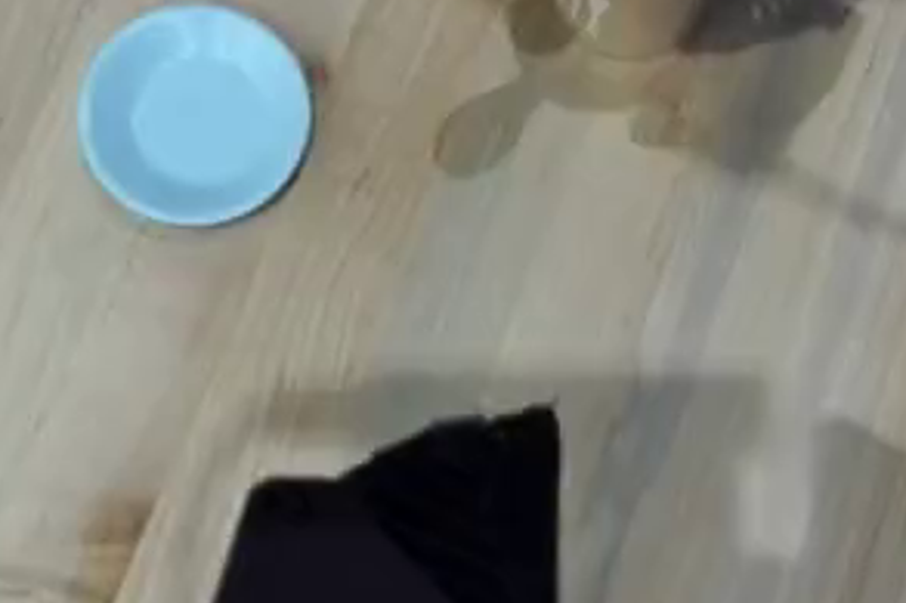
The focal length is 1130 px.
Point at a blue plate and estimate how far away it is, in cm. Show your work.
Position in the image: (196, 91)
Edge pixels: (81, 115), (310, 115)
Size in pixels = 310 - 81 = 229 px
Physical size ≈ 7.8 cm
Distance = focal length × physical size / size in pixels = 1130 × 7.8 / 229 = 38.5 cm
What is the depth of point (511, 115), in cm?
40.9
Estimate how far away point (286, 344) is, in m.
0.395
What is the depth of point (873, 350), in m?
0.409
